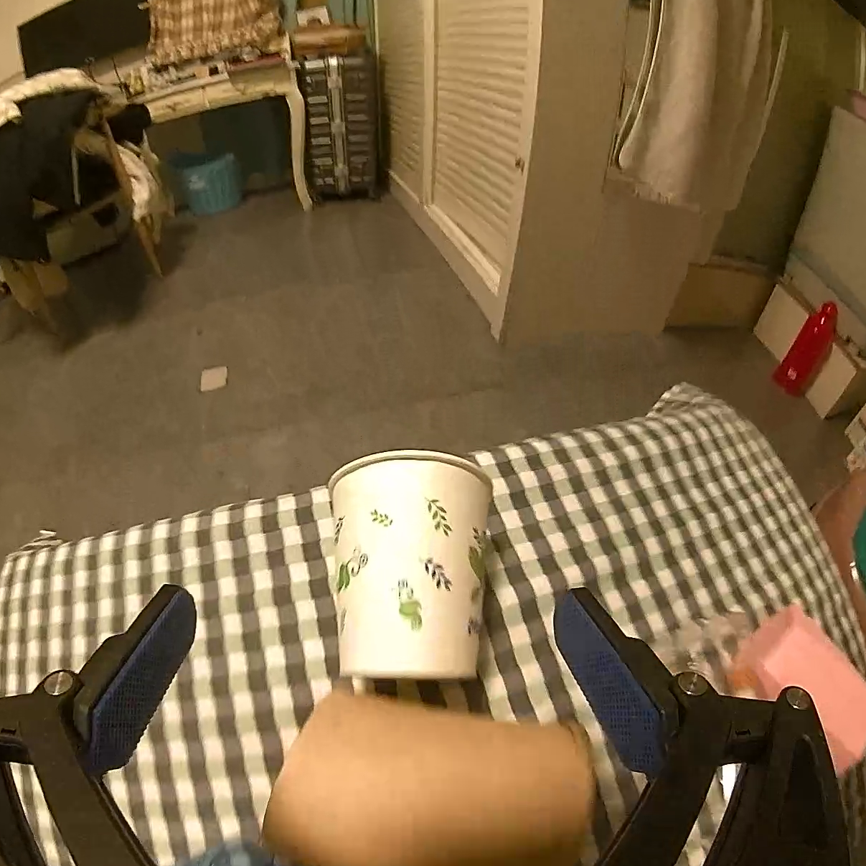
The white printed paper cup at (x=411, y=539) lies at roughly 15 cm from the camera.
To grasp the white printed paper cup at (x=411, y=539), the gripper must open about 6 cm.
